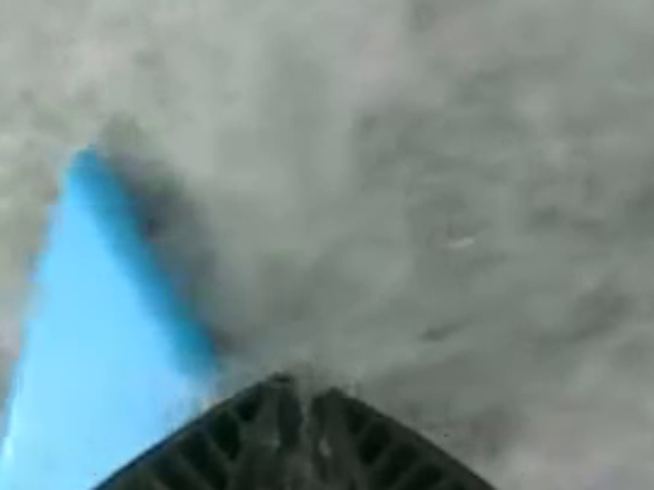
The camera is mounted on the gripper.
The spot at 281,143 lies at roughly 4.6 in from the camera.
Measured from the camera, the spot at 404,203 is 4.6 in away.
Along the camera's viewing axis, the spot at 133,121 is 4.6 in out.
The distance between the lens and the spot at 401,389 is 4.8 in.
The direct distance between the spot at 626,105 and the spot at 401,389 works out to 1.6 in.
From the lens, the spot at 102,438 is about 4.7 in away.
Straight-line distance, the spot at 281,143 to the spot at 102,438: 1.5 in.
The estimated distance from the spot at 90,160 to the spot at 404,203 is 1.3 in.
